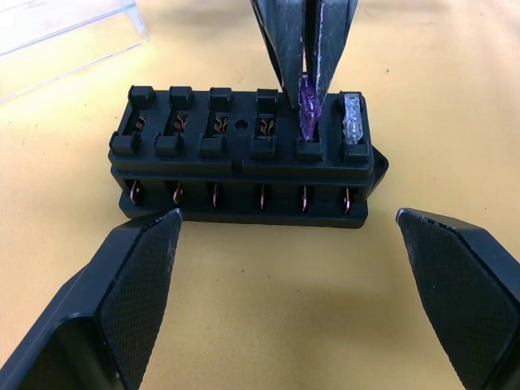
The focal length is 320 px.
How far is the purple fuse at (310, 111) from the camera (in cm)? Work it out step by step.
Physical span ≈ 1.9 cm
Edge pixels: (310, 80), (310, 140)
Span in pixels = 140 - 80 = 60 px
Distance = focal length * physical span / span in pixels = 320 * 1.9 / 60 = 10.1 cm
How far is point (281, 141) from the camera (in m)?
0.107
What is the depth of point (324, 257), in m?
0.114
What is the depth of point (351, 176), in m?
0.103
